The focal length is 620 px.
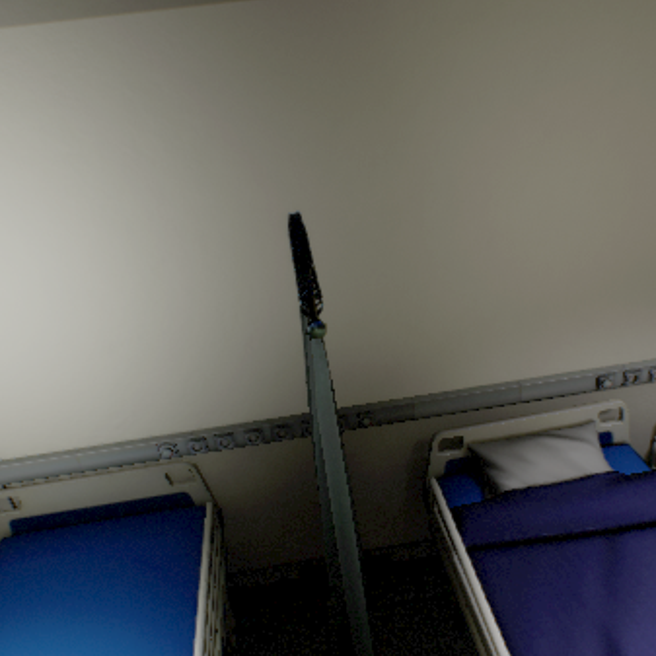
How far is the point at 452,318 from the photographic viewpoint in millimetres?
2677

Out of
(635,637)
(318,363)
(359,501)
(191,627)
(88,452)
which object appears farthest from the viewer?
(359,501)

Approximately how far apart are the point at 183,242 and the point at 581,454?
188 cm

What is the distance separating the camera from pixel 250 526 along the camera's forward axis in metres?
3.05

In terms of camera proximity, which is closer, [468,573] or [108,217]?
[468,573]

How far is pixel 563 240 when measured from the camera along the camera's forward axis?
101 inches

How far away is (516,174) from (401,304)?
67 centimetres

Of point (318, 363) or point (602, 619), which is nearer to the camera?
point (318, 363)

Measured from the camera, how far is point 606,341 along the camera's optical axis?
2803mm

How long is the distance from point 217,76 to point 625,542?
7.48ft

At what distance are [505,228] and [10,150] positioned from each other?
6.03 ft

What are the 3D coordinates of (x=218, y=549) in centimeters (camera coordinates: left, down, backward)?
(47, 98, -267)

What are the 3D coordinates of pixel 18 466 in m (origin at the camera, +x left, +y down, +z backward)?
(1.34, 0.61, -2.72)

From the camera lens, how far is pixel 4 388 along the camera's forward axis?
261 cm

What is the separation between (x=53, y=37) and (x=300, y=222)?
969 mm

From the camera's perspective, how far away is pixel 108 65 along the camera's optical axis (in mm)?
2168

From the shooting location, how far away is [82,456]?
108 inches

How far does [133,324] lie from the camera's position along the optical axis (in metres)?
2.55

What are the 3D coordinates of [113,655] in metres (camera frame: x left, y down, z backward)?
(0.79, 1.22, -2.24)

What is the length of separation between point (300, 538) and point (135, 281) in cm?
154

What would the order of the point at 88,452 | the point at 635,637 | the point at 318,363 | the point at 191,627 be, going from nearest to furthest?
the point at 318,363, the point at 635,637, the point at 191,627, the point at 88,452

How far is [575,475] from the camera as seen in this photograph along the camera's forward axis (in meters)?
2.60

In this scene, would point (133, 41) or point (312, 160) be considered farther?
point (312, 160)
